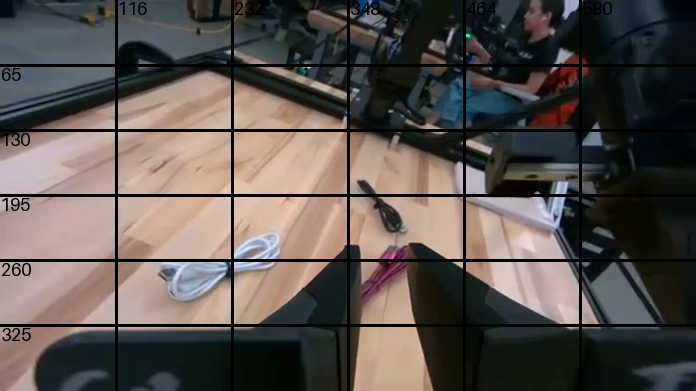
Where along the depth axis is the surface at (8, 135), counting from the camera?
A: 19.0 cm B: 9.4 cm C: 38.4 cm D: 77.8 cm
C

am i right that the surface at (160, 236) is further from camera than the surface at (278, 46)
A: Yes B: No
B

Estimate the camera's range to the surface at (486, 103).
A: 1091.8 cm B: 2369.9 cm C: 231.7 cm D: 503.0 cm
C

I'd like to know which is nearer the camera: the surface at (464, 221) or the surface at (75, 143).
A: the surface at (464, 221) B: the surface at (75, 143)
B

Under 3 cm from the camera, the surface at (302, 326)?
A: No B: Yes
A

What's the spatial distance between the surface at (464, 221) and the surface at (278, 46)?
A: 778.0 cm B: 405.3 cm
B

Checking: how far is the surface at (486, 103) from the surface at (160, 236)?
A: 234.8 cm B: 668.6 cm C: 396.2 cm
A

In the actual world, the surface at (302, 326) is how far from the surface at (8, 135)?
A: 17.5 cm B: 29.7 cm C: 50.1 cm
C

